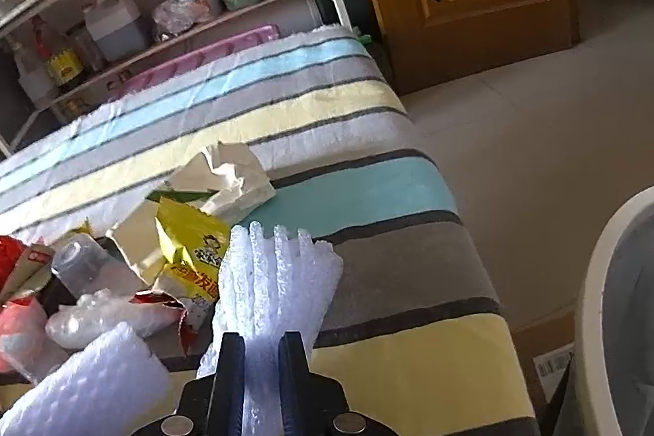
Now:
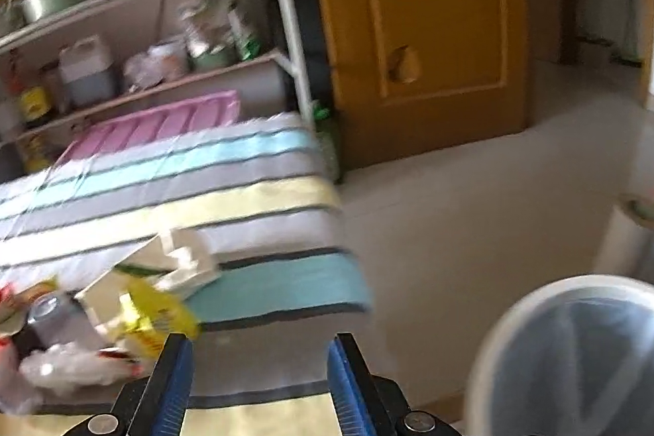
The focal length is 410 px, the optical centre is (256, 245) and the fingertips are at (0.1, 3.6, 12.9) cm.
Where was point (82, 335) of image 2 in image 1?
[115, 281]
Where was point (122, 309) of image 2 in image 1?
[159, 243]
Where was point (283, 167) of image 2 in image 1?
[336, 74]
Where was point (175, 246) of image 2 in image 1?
[218, 162]
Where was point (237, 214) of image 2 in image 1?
[290, 126]
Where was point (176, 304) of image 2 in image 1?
[224, 230]
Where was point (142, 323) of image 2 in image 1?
[182, 254]
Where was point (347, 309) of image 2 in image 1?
[434, 219]
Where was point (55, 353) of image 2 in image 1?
[83, 305]
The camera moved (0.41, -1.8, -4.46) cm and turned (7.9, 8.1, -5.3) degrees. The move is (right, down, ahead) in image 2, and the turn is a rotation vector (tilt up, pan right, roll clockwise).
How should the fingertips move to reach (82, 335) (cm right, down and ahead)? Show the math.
In image 1: (115, 281)
Lens distortion: too large to triangulate
Depth ≈ 22.3 cm
Right of the camera ≈ -10.3 cm
Down from the camera ≈ 5.4 cm
From the fingertips = (right, down, depth) − fingertips = (-10.3, 5.4, 22.3) − (0.1, 3.6, 12.9) = (-10.4, 1.8, 9.4) cm
Would closing now pinch that exact spot? no
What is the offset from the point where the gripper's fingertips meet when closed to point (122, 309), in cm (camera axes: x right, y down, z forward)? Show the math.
In image 1: (159, 243)
Lens distortion: too large to triangulate
Depth ≈ 22.7 cm
Right of the camera ≈ -7.8 cm
Down from the camera ≈ 3.7 cm
From the fingertips = (right, down, depth) − fingertips = (-7.8, 3.7, 22.7) − (0.1, 3.6, 12.9) = (-7.9, 0.1, 9.8) cm
Would closing now pinch that exact spot? no
